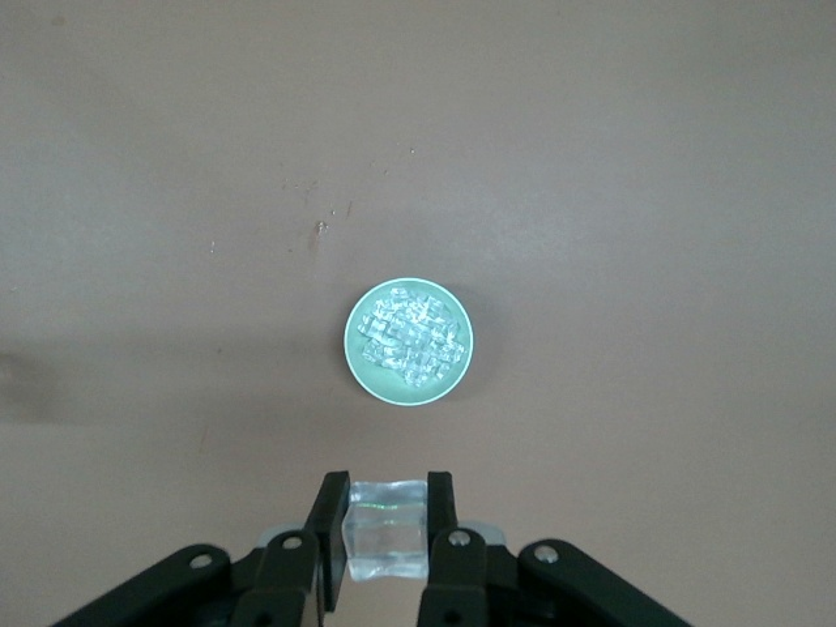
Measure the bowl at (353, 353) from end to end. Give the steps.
True span ≈ 13.9 cm
Endpoints: (344, 342), (473, 342)
Span in pixels = 473 − 344 = 129 px
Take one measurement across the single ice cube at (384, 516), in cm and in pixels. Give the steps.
True span ≈ 2.6 cm
Endpoints: (384, 483), (385, 577)
Span in pixels = √((385 − 384)² + (577 − 483)²) = 94 px
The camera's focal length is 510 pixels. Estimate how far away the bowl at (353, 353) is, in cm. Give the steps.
Distance = focal length × true span ÷ span in pixels = 510 × 13.9 ÷ 129 = 55.0 cm
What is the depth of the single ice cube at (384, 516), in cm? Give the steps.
Distance = focal length × true span ÷ span in pixels = 510 × 2.6 ÷ 94 = 14.1 cm
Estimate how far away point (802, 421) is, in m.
0.590
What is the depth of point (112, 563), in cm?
60.3
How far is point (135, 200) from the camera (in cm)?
56.7
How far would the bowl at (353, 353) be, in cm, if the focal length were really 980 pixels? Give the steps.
Distance = focal length × true span ÷ span in pixels = 980 × 13.9 ÷ 129 = 105.6 cm
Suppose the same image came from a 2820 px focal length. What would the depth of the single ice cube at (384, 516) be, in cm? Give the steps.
Distance = focal length × true span ÷ span in pixels = 2820 × 2.6 ÷ 94 = 78.0 cm
